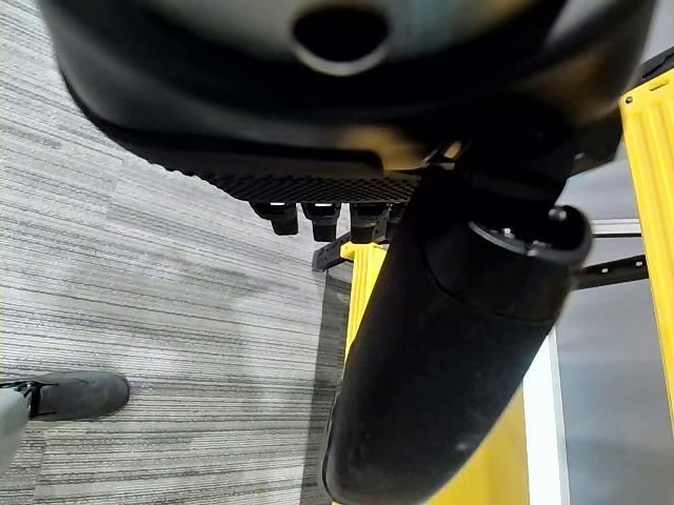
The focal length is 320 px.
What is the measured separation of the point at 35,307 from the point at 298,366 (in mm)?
424

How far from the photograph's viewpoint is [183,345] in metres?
0.55

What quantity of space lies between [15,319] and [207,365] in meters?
0.27

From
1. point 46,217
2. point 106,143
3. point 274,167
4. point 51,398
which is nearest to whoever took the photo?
point 274,167

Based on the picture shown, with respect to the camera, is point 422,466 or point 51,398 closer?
point 422,466

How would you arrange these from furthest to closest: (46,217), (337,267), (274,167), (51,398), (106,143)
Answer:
(337,267)
(106,143)
(46,217)
(51,398)
(274,167)

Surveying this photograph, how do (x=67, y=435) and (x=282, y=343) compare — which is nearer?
(x=67, y=435)

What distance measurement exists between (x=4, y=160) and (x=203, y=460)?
559 mm

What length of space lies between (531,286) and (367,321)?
0.04 metres

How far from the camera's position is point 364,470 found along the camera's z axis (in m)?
0.09

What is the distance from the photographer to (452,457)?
82 millimetres

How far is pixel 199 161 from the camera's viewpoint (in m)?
0.06

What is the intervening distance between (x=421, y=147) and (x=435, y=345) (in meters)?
0.04

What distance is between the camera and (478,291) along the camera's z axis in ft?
0.20

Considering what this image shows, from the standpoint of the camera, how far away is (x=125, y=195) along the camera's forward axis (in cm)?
54.9

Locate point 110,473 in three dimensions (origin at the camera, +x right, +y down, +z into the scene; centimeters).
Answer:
(-35.4, 30.6, 46.3)

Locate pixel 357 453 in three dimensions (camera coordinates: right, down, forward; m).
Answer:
(0.001, 0.051, 0.086)

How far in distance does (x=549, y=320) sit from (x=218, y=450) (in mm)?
629

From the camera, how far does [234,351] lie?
23.21 inches

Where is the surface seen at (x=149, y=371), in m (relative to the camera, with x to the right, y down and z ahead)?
(-0.327, 0.172, 0.515)

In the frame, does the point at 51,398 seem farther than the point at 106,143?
No

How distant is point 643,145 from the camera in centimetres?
27.6

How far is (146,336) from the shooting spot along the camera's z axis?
0.52m
